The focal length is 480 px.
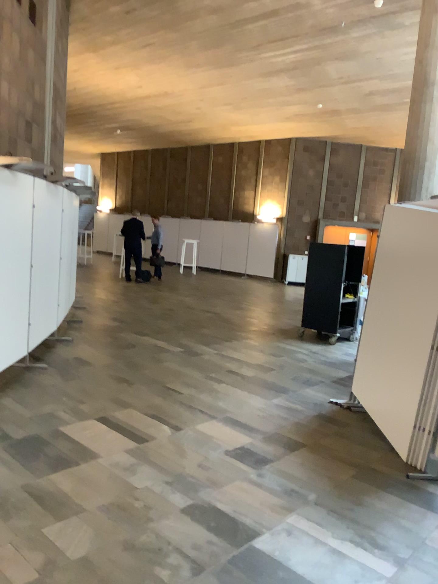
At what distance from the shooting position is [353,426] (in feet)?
13.4

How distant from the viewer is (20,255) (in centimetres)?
455

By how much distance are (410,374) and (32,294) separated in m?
3.67

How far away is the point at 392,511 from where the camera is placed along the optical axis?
9.30ft

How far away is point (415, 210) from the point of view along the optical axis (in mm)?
3785

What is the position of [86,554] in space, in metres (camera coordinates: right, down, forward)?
(-0.62, 1.24, 2.27)

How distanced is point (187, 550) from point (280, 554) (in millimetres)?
464

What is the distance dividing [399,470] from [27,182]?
13.3 feet

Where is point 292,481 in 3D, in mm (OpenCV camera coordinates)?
(458, 1216, 3078)

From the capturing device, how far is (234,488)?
9.66 ft

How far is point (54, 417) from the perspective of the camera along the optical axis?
375 centimetres

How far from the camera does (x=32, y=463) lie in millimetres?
3037

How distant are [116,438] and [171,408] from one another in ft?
2.47

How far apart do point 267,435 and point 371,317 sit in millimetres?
1408

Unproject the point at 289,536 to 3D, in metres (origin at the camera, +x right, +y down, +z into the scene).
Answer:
(0.37, 1.29, 2.54)

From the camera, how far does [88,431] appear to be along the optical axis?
11.7ft

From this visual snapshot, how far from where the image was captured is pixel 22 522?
2447 mm

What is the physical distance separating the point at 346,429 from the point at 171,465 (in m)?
1.62
